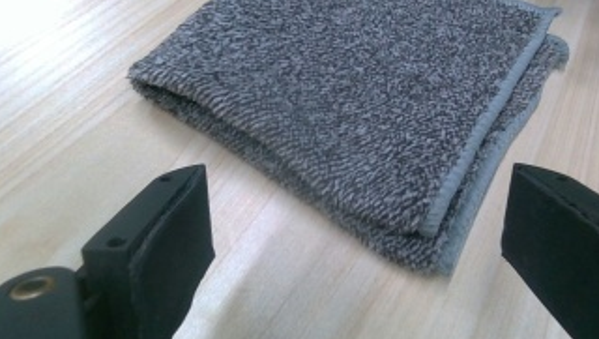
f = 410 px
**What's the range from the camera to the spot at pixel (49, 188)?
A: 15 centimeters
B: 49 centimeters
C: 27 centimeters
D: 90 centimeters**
A

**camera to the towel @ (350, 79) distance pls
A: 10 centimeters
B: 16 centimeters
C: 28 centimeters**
B

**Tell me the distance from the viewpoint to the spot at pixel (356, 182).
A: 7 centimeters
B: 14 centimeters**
B

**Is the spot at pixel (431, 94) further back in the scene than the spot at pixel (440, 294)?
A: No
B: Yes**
B

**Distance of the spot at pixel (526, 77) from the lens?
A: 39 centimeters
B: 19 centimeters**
B

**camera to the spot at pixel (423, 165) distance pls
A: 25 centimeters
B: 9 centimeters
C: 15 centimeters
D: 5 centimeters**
C

